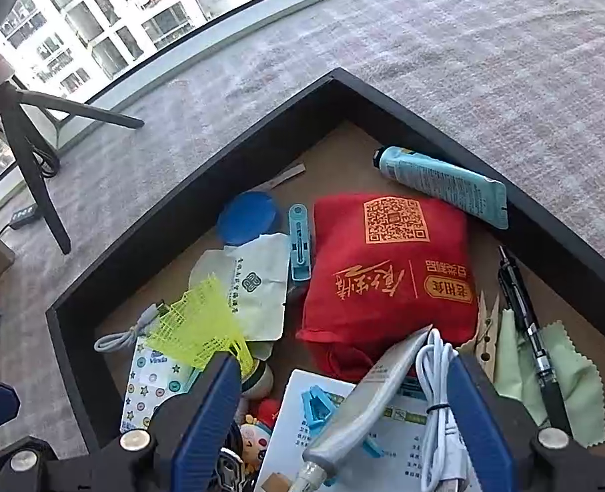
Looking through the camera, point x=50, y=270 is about 15.5 inches away.
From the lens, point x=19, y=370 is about 13.7 inches away.
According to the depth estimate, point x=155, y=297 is 12.8 inches from the camera.
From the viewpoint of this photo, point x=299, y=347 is 10.3 inches away.
